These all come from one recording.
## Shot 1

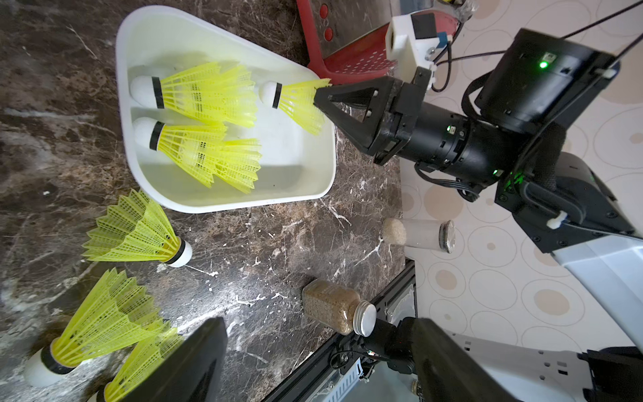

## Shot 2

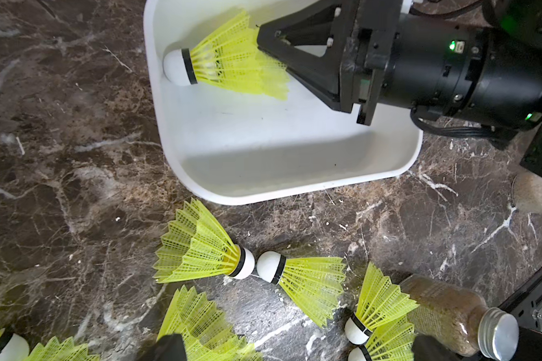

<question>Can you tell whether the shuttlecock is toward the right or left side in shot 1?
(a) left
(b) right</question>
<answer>a</answer>
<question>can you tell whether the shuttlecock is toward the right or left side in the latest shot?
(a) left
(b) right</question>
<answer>b</answer>
